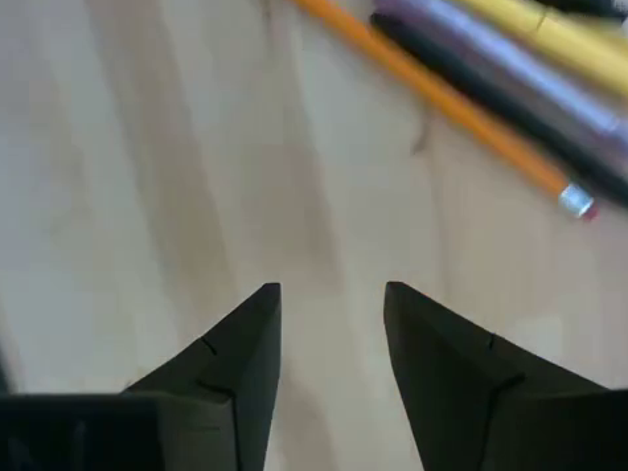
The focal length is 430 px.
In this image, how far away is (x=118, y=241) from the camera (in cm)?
17.1

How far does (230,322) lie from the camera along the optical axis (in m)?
0.080

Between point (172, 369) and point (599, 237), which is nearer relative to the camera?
point (172, 369)

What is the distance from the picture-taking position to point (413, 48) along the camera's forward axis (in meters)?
0.164

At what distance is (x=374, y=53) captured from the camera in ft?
0.538

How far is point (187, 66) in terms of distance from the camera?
6.33 inches

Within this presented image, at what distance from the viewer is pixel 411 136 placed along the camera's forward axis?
17.2cm

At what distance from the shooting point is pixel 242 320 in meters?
0.080

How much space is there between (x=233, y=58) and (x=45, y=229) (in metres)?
0.100

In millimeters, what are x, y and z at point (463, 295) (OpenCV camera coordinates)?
(64, 26, 186)

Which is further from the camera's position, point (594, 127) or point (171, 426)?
point (594, 127)

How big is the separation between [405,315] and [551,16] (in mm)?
142

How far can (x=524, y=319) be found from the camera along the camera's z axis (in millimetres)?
190

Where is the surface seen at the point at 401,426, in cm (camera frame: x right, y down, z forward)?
(3.9, 8.6, 19.4)

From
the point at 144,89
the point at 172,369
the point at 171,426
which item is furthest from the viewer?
the point at 144,89

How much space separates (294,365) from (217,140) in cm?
9.9

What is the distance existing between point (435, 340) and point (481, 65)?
132mm

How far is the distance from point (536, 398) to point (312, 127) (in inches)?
5.19

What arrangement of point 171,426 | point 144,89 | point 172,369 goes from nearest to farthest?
point 171,426, point 172,369, point 144,89

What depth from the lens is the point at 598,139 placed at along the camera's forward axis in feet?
0.586

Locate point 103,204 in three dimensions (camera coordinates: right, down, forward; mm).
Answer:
(-84, -12, 169)

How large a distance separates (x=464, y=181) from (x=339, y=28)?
0.078 m

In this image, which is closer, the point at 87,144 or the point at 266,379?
the point at 266,379
